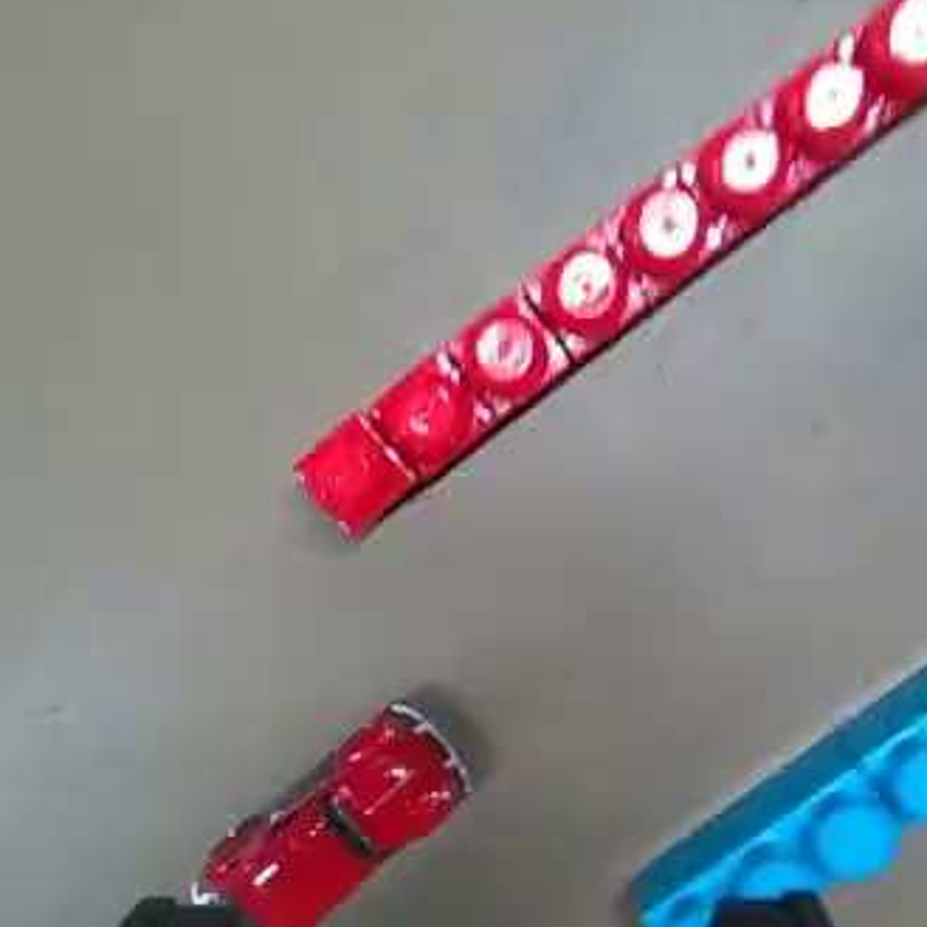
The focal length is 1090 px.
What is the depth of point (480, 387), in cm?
34.8
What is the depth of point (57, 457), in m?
0.400
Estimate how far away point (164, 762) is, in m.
0.417
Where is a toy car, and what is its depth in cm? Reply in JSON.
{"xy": [387, 790], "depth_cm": 38.2}
